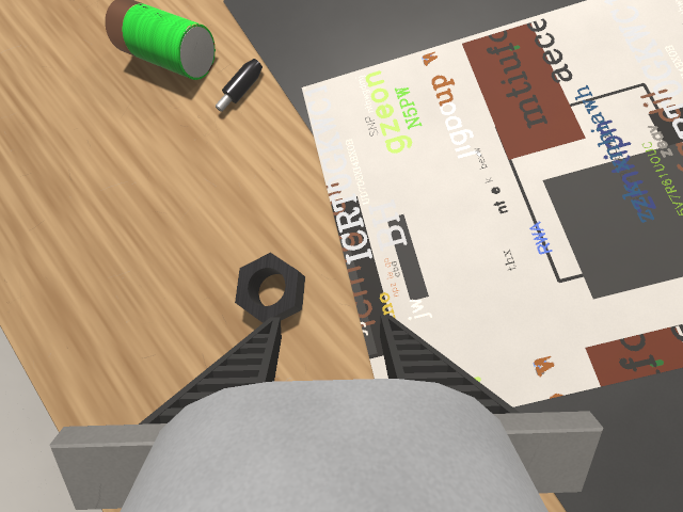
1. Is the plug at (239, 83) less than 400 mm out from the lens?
Yes
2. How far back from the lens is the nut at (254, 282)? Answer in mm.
210 mm, roughly.
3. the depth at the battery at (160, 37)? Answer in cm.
It's roughly 23.5 cm from the lens.
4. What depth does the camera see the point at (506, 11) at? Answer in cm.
Approximately 24.0 cm.
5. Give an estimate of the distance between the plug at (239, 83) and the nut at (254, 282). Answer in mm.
Approximately 128 mm.
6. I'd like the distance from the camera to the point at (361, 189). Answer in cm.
About 22.4 cm.
